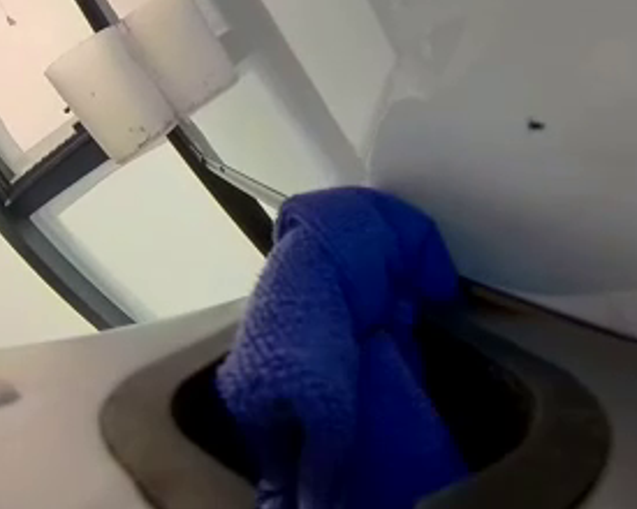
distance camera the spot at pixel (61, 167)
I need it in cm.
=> About 91.2 cm
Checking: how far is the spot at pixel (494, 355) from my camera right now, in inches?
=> About 3.0 in
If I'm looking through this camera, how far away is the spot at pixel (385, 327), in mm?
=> About 92 mm
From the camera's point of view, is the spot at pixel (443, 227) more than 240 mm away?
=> No
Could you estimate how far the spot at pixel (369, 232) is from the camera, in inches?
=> About 3.5 in
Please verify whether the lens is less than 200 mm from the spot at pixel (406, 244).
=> Yes
